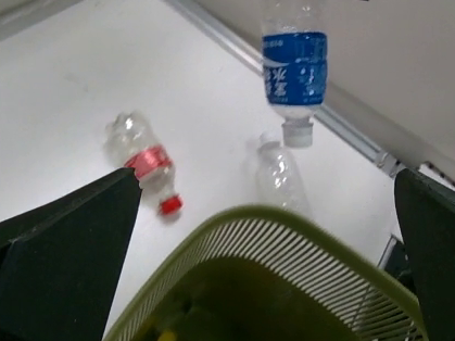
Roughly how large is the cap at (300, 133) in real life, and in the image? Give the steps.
Physical span ≈ 3.1 cm
Edge pixels: (283, 135), (312, 132)
Span in the image = √((312 - 283)² + (135 - 132)²) = 29 px
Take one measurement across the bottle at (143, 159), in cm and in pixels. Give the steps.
Physical span ≈ 16.2 cm
Edge pixels: (117, 117), (176, 212)
Span in the image = √((176 - 117)² + (212 - 117)²) = 112 px
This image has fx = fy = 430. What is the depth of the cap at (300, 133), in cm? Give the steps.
Depth = focal length × physical span / span in the image = 430 × 3.1 / 29 = 46.0 cm
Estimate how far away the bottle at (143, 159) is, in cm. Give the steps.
Depth = focal length × physical span / span in the image = 430 × 16.2 / 112 = 62.2 cm
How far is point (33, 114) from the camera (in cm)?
61.8
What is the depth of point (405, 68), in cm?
77.6
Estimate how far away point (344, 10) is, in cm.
77.0
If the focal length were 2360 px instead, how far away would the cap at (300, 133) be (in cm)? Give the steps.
Depth = focal length × physical span / span in the image = 2360 × 3.1 / 29 = 252.3 cm
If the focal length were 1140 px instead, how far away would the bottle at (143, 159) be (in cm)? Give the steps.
Depth = focal length × physical span / span in the image = 1140 × 16.2 / 112 = 164.9 cm
